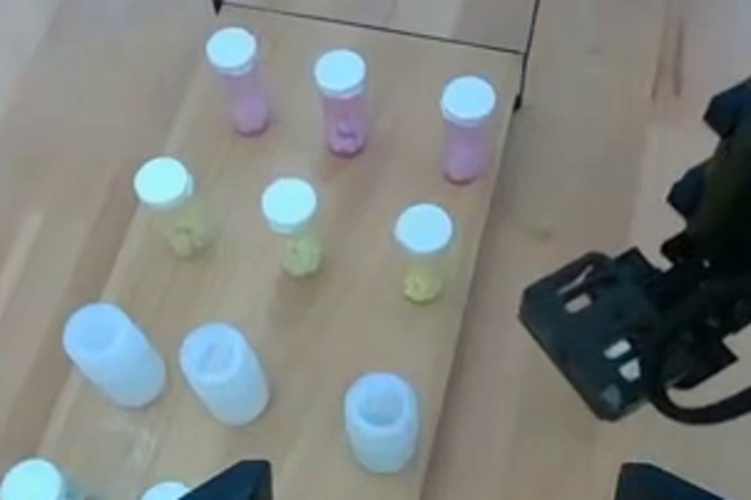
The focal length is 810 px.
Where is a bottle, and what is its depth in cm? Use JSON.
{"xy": [232, 43], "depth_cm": 42.7}
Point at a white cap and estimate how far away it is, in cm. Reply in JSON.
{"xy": [339, 68], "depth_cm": 42.0}
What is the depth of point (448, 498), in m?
0.44
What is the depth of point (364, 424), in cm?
34.9
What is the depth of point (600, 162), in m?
0.52
